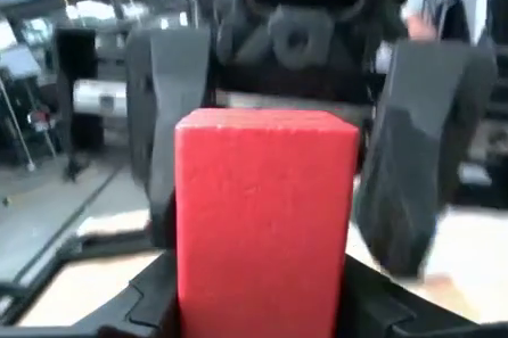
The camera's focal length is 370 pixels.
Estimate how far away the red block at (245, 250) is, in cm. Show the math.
Actual span ≈ 3.0 cm
Edge pixels: (178, 250), (343, 250)
Span in pixels = 343 − 178 = 165 px
Depth = focal length × actual span ÷ span in pixels = 370 × 3.0 ÷ 165 = 6.7 cm
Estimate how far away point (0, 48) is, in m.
4.258
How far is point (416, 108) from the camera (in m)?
0.103
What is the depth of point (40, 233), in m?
3.053
